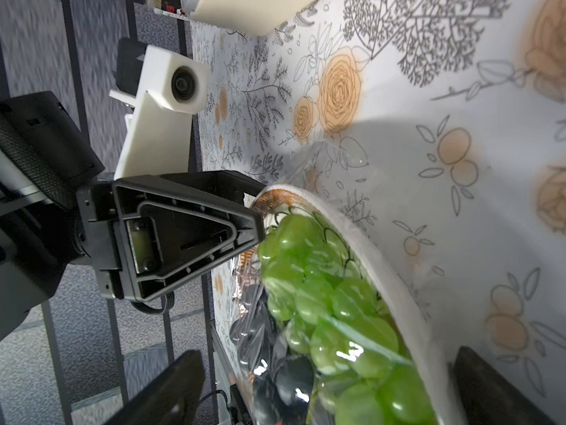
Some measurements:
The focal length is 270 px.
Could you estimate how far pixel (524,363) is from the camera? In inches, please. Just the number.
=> 2.9
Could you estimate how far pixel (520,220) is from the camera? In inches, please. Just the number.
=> 2.8
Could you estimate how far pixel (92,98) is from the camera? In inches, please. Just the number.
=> 22.6
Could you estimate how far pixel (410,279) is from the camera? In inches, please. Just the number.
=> 4.3
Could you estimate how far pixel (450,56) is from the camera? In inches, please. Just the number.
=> 3.4
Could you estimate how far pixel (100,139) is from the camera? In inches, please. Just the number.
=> 23.4
